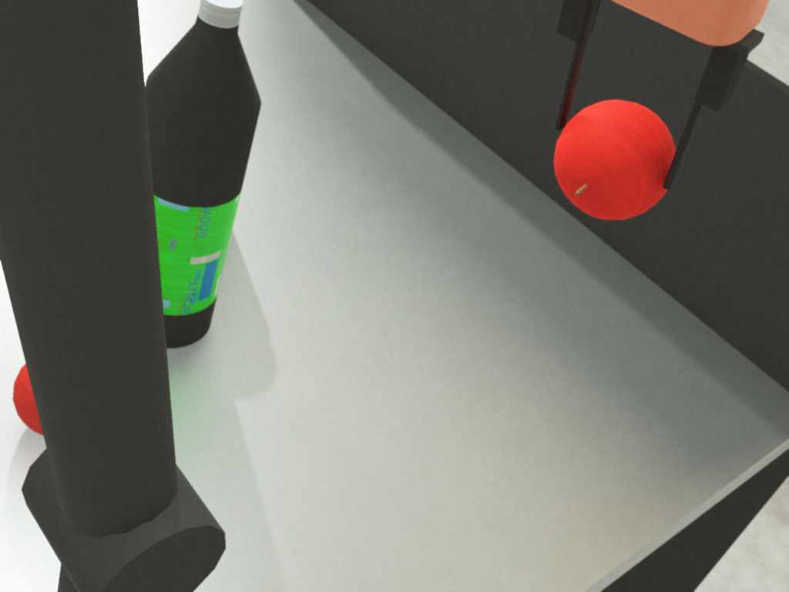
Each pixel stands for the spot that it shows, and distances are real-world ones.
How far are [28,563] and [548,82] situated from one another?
2.684ft

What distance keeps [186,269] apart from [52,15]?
0.55m

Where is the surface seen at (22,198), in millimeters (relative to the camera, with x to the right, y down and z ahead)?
(-123, -32, 333)

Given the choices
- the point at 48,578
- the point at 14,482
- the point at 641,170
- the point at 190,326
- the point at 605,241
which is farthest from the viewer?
the point at 605,241

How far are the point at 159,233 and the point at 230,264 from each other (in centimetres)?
19.3

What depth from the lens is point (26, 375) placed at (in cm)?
74.7

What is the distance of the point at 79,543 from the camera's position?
0.50 m

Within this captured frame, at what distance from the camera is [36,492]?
524 millimetres

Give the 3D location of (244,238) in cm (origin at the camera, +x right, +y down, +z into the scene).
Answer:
(-15.3, -5.9, 103.2)

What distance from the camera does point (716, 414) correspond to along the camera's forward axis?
40.69 inches

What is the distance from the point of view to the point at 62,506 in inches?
19.56

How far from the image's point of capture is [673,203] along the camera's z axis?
1.14m

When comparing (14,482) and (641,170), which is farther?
(14,482)

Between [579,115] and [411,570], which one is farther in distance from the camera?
[411,570]

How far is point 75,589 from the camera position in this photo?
0.54 metres

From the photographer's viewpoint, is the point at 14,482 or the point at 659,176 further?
the point at 14,482

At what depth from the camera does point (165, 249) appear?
32.01 inches

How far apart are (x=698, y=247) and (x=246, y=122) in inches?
23.25

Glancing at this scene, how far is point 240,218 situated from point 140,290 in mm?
677

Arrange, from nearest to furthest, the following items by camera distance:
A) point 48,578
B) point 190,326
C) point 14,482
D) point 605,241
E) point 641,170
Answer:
point 641,170 → point 48,578 → point 14,482 → point 190,326 → point 605,241

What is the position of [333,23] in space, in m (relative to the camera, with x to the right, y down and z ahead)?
(-0.089, -0.397, 1.471)

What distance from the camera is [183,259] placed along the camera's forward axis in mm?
821

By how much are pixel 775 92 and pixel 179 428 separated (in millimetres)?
673
